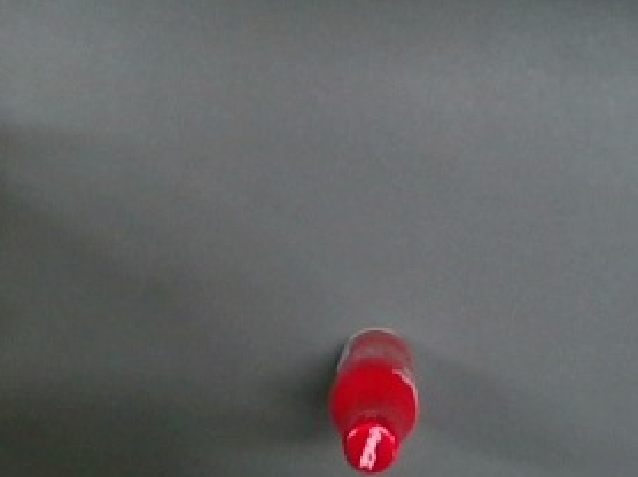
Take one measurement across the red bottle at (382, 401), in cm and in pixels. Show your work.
Physical size ≈ 4.9 cm
Edge pixels: (331, 401), (416, 401)
Apparent size = 416 − 331 = 85 px
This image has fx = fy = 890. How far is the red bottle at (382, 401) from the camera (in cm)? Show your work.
Depth = focal length × physical size / apparent size = 890 × 4.9 / 85 = 51.3 cm
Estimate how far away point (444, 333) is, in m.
0.626
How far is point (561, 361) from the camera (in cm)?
62.5
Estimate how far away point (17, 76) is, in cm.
62.5
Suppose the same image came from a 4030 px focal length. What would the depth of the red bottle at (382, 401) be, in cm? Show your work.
Depth = focal length × physical size / apparent size = 4030 × 4.9 / 85 = 232.3 cm
